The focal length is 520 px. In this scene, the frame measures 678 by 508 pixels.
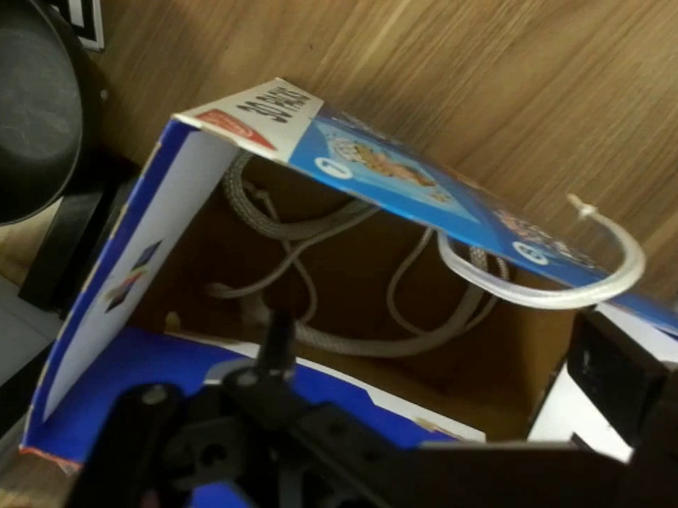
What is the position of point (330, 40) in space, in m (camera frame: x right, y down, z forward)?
(-0.006, -0.155, 0.375)

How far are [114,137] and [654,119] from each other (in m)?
0.409

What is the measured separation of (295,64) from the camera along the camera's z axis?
1.252ft

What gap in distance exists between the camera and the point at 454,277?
423mm

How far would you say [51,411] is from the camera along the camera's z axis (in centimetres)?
21.5

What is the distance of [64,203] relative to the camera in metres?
0.412

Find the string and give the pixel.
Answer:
(370, 348)

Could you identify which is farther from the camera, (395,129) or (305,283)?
(305,283)

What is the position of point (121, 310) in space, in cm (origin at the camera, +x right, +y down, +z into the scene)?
(-10.2, 2.6, 24.2)

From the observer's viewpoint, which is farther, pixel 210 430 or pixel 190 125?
pixel 190 125

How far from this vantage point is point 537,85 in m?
0.379

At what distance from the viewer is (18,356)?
1.292 feet

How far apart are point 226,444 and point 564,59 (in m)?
0.368

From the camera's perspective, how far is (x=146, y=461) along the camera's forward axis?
88 millimetres

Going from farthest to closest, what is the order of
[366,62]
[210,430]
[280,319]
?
1. [366,62]
2. [280,319]
3. [210,430]

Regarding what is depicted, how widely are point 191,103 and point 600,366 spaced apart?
344 mm

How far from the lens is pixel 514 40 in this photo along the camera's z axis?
37.0 centimetres

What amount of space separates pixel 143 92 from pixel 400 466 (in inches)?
15.10
